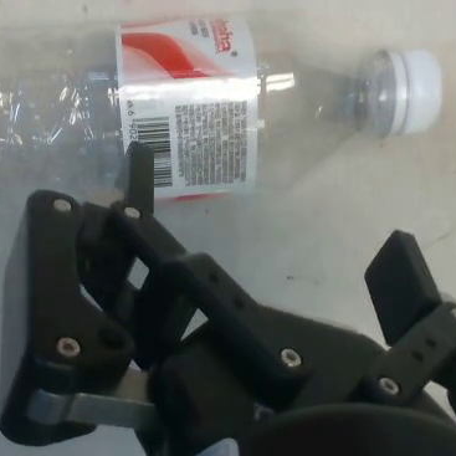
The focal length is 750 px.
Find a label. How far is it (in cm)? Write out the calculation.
Location: (189, 109)
Opposite edges: (121, 113), (258, 102)
Span in pixels = sqrt((258 - 121)**2 + (113 - 102)**2) = 137 px
True span ~ 4.8 cm
Distance from the camera = focal length * true span / span in pixels = 750 * 4.8 / 137 = 26.3 cm
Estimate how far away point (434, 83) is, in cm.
28.3
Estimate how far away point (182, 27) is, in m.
0.274
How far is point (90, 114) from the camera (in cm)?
26.8
